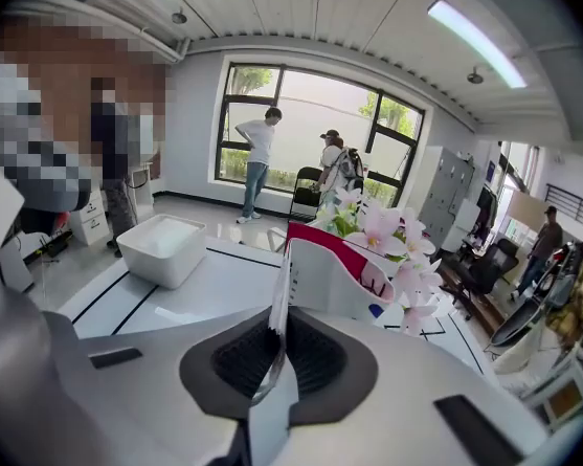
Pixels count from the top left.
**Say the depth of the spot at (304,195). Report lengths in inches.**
roughly 96.7 in

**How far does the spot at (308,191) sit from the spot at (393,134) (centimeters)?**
roughly 191.8 cm

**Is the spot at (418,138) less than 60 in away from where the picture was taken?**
no

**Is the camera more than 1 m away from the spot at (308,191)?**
yes

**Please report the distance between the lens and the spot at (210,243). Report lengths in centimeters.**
roughly 36.7 cm

